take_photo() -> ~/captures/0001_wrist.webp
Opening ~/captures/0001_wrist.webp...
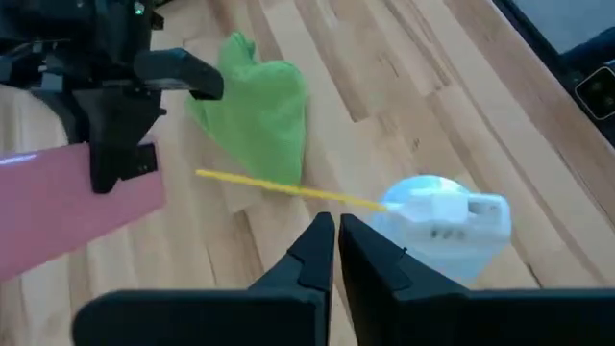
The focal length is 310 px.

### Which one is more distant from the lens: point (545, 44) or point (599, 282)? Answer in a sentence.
Measured from the camera, the farther of point (545, 44) and point (599, 282) is point (545, 44).

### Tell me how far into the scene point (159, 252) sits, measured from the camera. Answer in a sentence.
From the viewpoint of this photo, point (159, 252) is 37 cm away.

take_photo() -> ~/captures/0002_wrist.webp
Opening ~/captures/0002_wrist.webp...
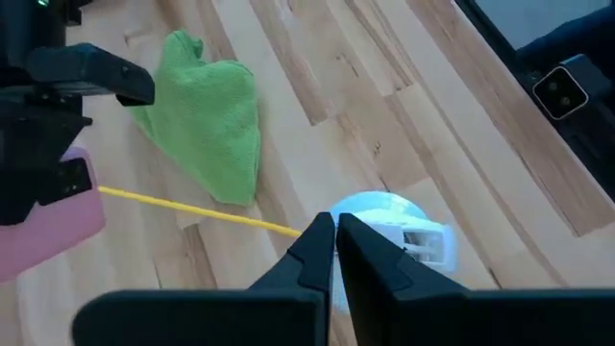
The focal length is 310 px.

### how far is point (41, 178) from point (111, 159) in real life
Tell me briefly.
Between point (111, 159) and point (41, 178), the distance is 18 cm.

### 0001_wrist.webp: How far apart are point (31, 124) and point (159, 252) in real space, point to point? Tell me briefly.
distance from point (31, 124) to point (159, 252) is roughly 31 cm

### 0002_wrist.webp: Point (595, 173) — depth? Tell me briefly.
Point (595, 173) is at a depth of 30 cm.

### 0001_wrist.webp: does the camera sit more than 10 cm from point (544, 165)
yep

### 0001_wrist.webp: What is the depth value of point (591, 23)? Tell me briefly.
Point (591, 23) appears at a camera distance of 35 cm.

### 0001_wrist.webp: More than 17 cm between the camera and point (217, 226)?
yep

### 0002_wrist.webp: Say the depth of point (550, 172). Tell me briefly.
The image puts point (550, 172) at a depth of 31 cm.

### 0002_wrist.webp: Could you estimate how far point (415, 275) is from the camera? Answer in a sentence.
The estimated depth of point (415, 275) from the camera is 6 cm.

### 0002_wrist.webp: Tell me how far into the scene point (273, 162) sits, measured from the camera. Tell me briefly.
The distance from the camera to point (273, 162) is 34 cm.

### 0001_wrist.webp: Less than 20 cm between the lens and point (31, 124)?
nope

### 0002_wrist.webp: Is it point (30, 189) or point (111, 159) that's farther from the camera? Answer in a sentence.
Between point (30, 189) and point (111, 159), the one lying at greater depth is point (111, 159).

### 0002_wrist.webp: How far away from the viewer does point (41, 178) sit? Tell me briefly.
Point (41, 178) appears at a camera distance of 20 cm.

